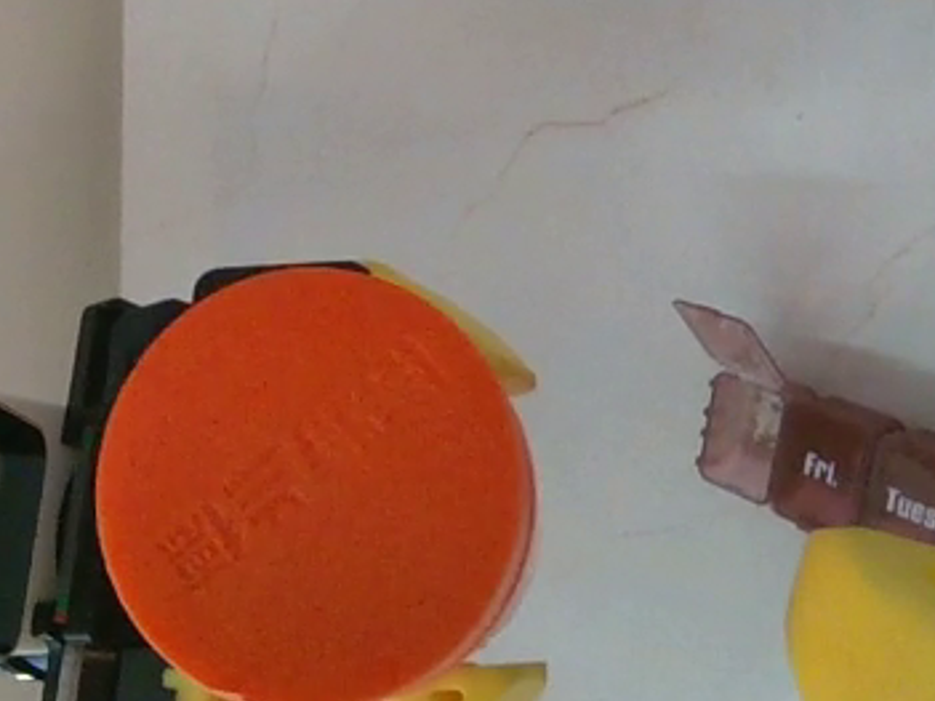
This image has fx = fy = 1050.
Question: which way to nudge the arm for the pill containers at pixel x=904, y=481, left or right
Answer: Right

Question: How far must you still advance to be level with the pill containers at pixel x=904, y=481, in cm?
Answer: ~16.3 centimetres

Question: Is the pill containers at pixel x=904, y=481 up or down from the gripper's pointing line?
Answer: Down

